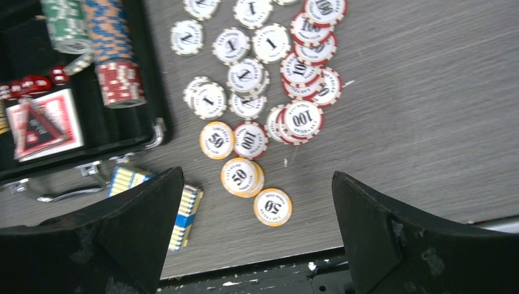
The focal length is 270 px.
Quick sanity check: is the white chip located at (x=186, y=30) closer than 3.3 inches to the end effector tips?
no
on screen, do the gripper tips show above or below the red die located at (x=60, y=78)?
below
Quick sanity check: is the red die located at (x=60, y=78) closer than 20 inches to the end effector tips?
yes
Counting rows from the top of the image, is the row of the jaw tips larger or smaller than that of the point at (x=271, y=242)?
smaller
